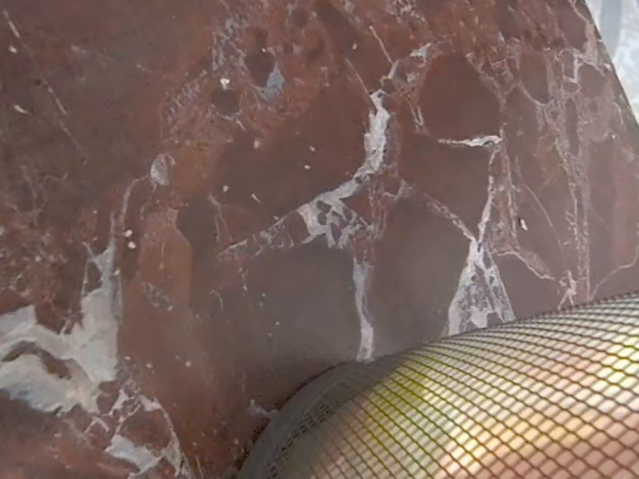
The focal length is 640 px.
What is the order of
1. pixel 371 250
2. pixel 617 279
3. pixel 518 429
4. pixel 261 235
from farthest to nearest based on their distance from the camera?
pixel 617 279 → pixel 371 250 → pixel 261 235 → pixel 518 429

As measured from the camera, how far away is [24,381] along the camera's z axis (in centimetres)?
17.4

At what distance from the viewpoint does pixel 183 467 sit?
202mm

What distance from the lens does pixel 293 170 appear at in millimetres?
265

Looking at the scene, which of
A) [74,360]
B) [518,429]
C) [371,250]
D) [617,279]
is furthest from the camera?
[617,279]

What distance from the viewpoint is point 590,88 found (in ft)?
1.559

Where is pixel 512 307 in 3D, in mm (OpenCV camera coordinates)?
(97, 34, 352)

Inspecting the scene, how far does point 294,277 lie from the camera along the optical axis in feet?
0.830

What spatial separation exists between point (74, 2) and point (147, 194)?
6.6 cm

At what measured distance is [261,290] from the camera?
24.1cm

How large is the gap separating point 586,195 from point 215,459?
12.42 inches

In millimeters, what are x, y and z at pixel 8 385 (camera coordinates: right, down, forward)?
(-88, 39, 170)

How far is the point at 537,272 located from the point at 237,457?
221 mm

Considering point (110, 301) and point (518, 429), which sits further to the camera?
point (110, 301)

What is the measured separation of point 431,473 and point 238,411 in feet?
0.264

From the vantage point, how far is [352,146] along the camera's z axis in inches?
11.57

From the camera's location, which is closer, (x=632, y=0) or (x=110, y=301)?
(x=110, y=301)

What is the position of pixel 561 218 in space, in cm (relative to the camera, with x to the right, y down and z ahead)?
(14.0, -1.1, 40.8)

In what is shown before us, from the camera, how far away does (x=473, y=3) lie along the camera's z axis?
1.299 feet

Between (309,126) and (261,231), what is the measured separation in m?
0.055

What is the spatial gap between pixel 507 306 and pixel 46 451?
0.809ft

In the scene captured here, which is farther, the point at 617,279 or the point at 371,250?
the point at 617,279

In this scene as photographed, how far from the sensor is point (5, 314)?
174 mm
